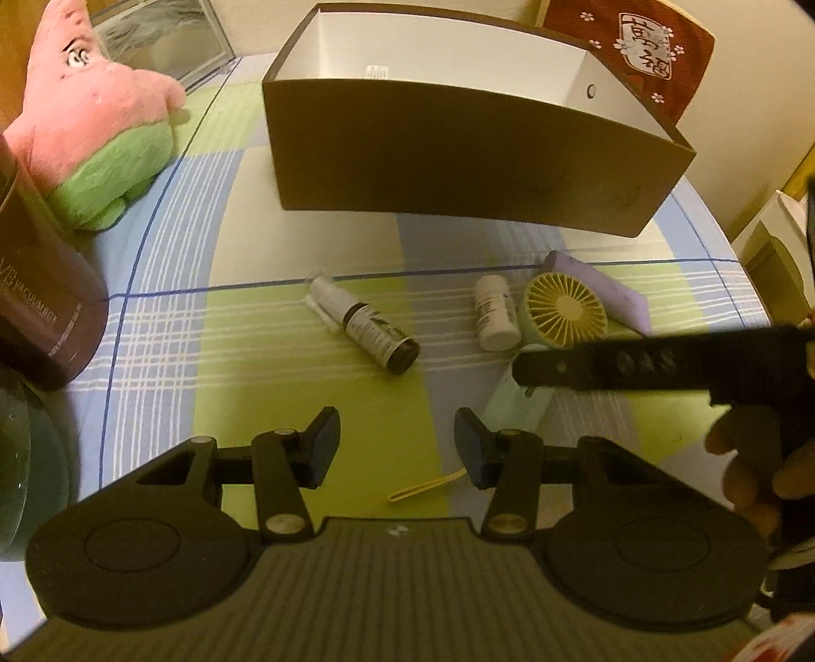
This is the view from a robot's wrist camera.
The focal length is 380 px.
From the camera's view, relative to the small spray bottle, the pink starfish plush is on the left.
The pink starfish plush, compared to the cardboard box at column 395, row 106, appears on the left side in the image.
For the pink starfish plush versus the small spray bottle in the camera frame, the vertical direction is up.
